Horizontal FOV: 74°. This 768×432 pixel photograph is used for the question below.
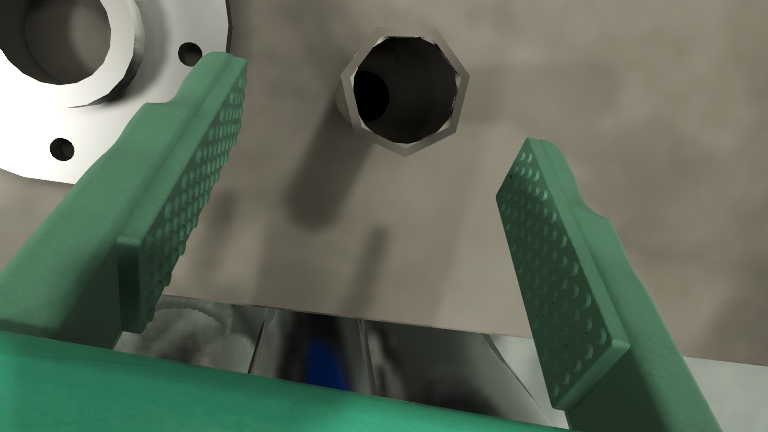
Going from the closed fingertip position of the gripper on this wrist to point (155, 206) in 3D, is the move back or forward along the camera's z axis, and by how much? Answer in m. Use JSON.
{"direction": "back", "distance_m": 0.065}

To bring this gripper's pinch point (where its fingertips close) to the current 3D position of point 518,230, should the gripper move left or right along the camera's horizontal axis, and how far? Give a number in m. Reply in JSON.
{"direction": "right", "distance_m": 0.035}

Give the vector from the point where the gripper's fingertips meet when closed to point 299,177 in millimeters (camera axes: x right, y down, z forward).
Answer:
(-47, 4, 142)

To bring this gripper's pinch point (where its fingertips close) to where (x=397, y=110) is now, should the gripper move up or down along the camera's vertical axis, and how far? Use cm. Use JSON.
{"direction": "up", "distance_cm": 2.4}

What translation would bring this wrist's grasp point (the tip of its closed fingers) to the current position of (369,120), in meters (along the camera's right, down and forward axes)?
(-0.008, -0.028, 0.139)

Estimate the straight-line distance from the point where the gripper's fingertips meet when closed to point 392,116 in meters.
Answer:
0.10

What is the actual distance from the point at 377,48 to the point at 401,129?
36mm

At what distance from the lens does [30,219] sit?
27.5 centimetres

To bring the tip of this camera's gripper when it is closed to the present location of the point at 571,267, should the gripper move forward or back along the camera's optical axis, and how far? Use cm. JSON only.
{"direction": "back", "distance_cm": 4.2}

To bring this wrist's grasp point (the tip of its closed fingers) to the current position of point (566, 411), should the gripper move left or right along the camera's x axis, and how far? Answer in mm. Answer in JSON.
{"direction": "right", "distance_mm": 36}

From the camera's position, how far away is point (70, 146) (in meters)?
0.27

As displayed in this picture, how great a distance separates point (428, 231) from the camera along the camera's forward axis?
0.30 m

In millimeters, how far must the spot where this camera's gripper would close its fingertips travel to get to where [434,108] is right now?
24

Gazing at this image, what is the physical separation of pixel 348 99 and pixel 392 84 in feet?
0.43

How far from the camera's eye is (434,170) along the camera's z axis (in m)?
0.29

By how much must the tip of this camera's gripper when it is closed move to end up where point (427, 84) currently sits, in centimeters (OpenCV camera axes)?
(1.5, -1.9, 2.9)

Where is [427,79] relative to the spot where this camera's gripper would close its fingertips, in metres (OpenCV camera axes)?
(0.015, -0.020, 0.027)

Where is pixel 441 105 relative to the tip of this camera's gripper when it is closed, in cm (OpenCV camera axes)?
(1.7, -0.7, 0.8)

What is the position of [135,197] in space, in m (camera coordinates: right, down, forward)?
(-0.038, -0.003, 0.078)

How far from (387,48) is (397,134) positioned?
2.8 centimetres
